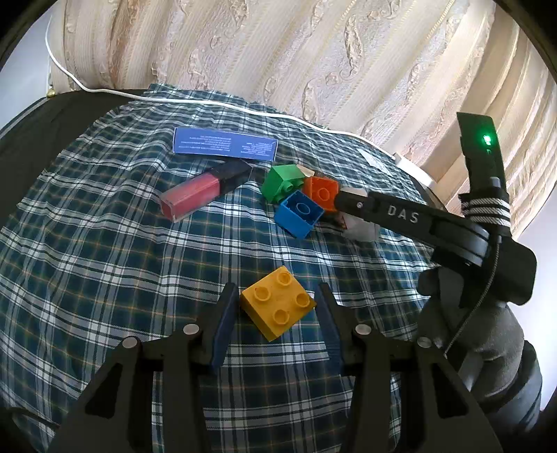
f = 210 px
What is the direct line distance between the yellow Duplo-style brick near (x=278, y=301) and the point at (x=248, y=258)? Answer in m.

0.049 m

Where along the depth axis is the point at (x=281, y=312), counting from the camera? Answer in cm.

10.9 cm

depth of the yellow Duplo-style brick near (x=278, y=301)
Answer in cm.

11.2 cm

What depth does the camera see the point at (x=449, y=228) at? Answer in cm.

8.1 cm

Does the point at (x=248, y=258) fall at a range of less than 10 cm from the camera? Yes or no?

no

